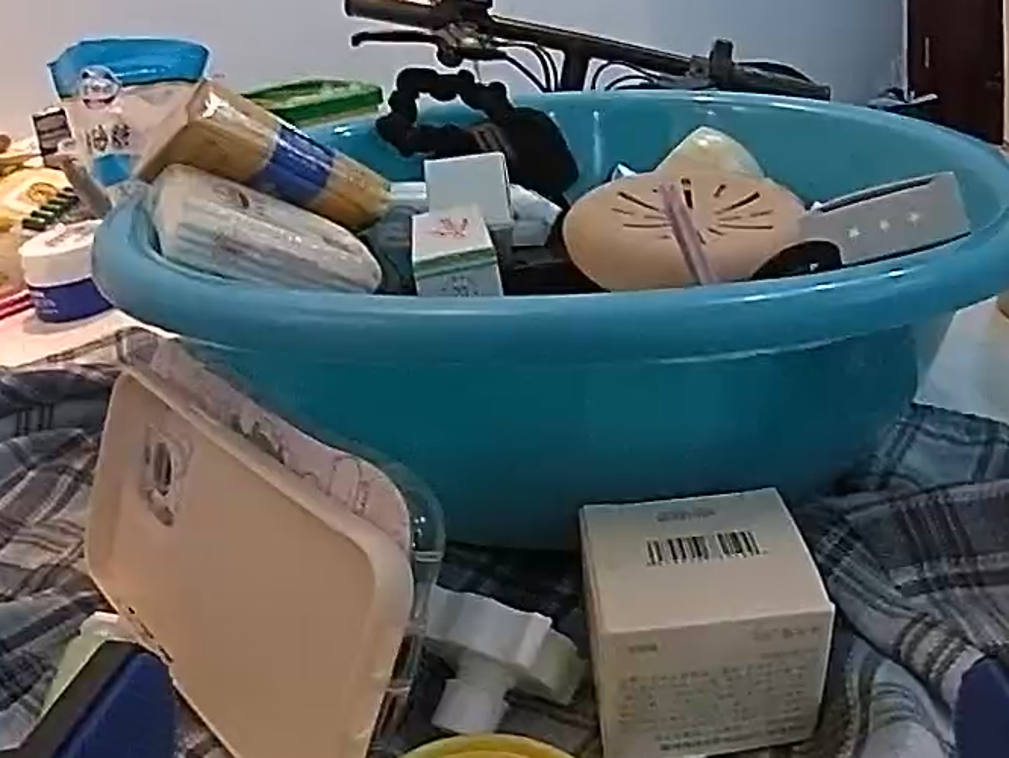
To keep a napkin apart from the white barcoded box seen at (703, 622), which side of the photo, right or left, should it be placed on?
=> left
Would a person facing the camera need to reach to their left to get the beige phone case seen at (246, 584)?
=> no
Would panning the wrist camera slightly right bring the white barcoded box seen at (703, 622) nearer the image centre?
=> yes
